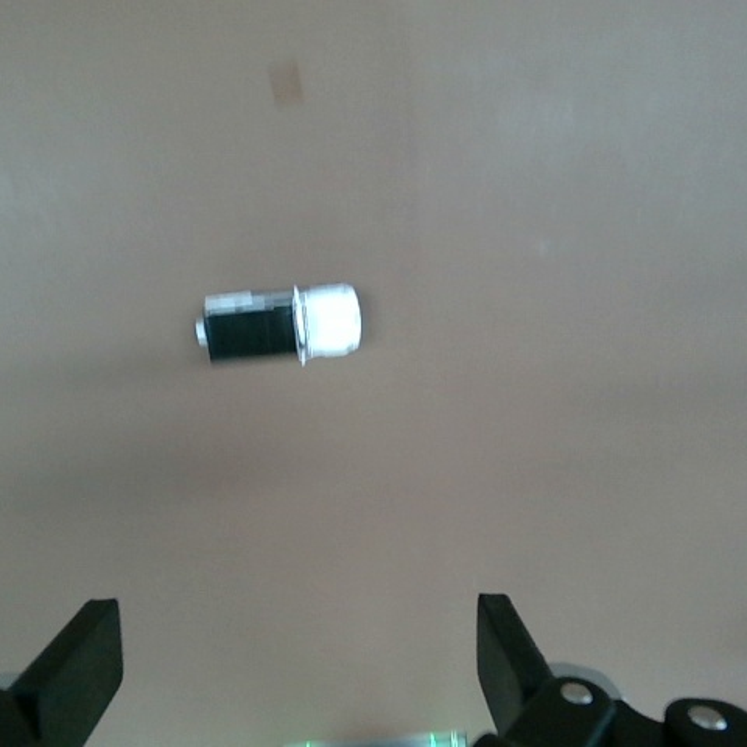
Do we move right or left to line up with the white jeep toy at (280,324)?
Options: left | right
left

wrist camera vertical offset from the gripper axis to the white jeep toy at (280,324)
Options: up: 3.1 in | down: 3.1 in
up: 3.1 in

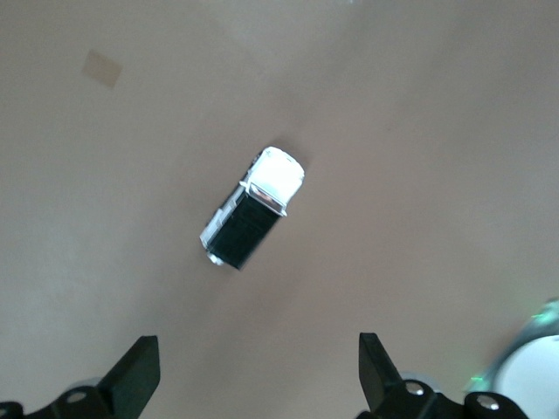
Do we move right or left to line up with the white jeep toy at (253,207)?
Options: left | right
left

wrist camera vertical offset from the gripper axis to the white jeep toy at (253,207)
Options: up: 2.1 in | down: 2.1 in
up: 2.1 in

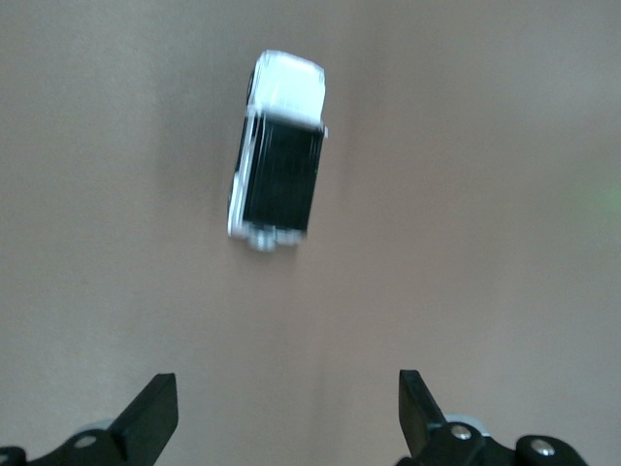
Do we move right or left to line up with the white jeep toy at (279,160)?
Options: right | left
left

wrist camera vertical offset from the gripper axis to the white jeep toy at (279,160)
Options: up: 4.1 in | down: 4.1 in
up: 4.1 in

